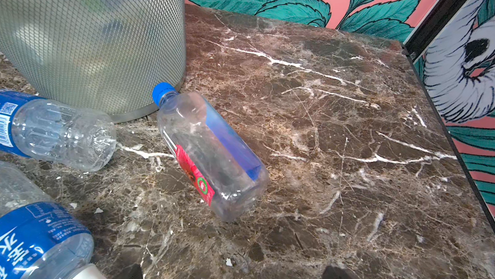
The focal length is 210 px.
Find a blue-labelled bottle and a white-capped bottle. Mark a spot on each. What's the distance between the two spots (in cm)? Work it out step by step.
Blue-labelled bottle: pixel (228, 173), depth ≈ 19.3 cm
White-capped bottle: pixel (26, 246), depth ≈ 14.9 cm
Difference across the image ≈ 15.0 cm
Depth difference = 19.3 − 14.9 = 4.4 cm
Straight-line distance = √(difference across the image² + depth difference²) = √(15.0² + 4.4²) = 15.6 cm
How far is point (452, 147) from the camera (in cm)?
32.8
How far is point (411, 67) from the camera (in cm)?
42.9
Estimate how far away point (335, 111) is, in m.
0.338
